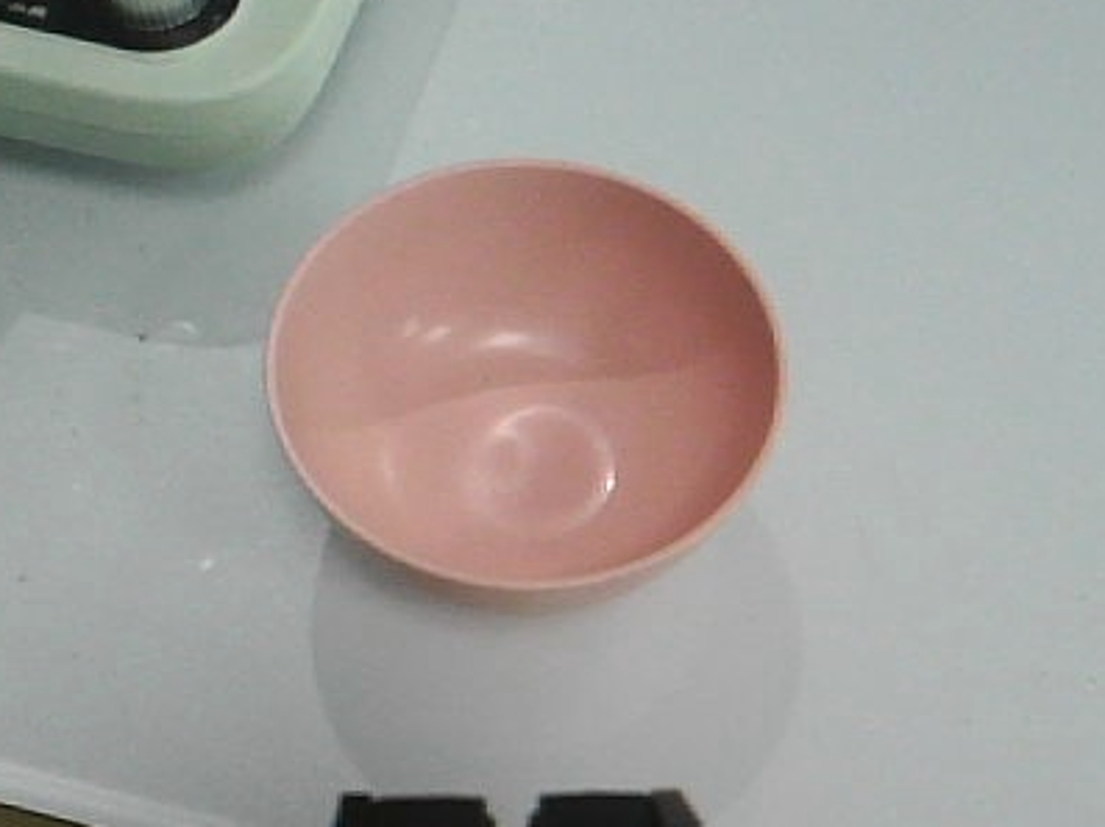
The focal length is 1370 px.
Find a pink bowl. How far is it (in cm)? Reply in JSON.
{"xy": [530, 371], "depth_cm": 41.2}
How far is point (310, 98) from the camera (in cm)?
43.1
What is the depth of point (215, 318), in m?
0.433
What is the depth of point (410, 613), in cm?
38.5
